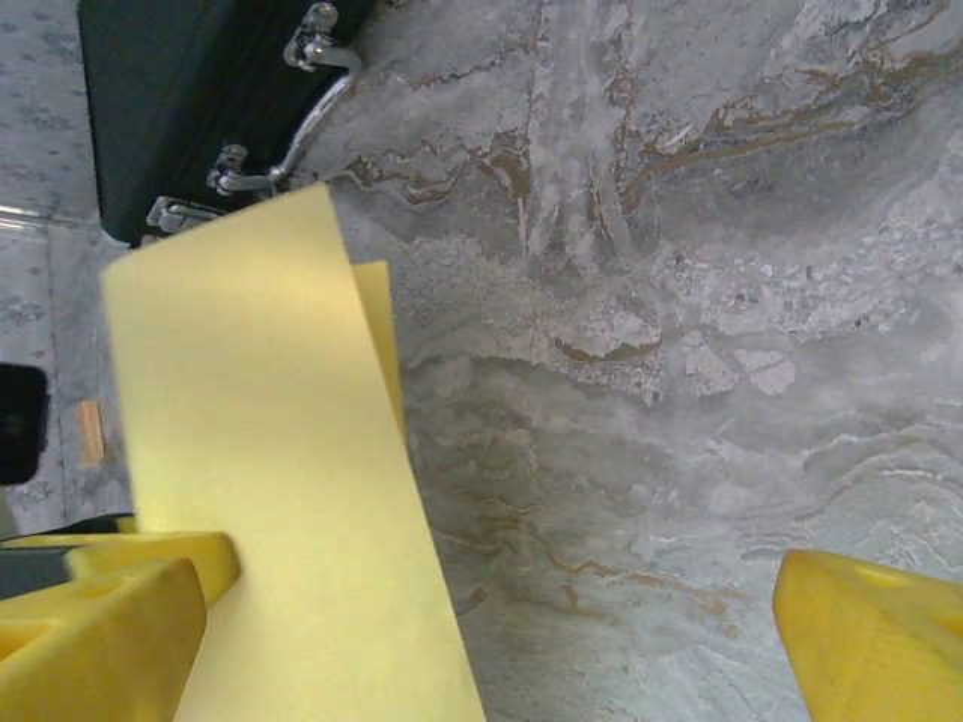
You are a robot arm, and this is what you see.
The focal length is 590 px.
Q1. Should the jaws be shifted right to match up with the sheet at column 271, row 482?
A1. nope

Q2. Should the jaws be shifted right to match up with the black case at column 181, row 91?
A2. nope

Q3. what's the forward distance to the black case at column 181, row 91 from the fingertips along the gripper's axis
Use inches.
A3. 9.5 inches ahead.

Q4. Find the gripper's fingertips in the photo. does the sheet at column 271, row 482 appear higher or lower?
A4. The sheet at column 271, row 482 is higher in the photo.

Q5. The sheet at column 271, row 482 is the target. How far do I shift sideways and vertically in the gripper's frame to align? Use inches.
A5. Move the gripper 2.5 inches left and 1.3 inches down.

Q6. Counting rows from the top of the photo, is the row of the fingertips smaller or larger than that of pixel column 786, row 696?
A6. The row number is smaller for the fingertips.

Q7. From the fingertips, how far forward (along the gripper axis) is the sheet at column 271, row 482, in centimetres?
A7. Approximately 7.2 centimetres.

